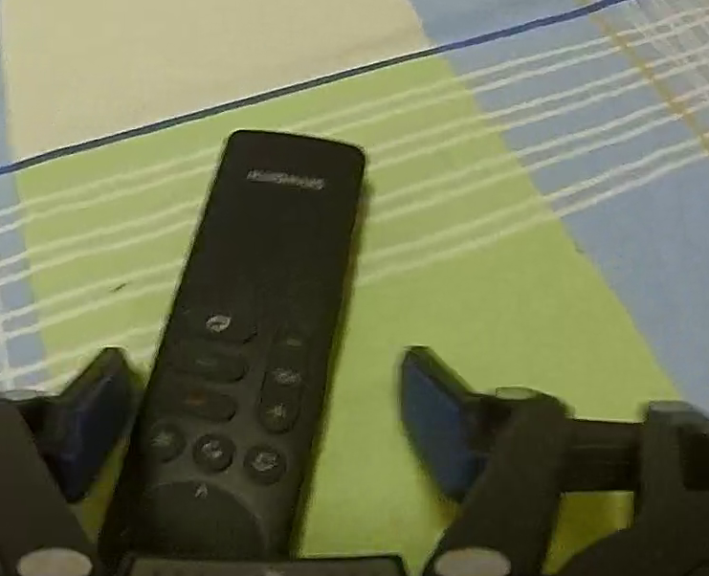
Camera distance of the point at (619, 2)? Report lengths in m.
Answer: Roughly 0.253 m
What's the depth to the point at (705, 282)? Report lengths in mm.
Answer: Roughly 192 mm
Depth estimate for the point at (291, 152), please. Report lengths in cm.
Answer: Roughly 18.2 cm
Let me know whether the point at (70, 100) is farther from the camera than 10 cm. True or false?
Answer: True
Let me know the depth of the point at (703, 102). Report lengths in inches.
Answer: Roughly 9.0 in
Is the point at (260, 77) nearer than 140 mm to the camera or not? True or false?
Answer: False
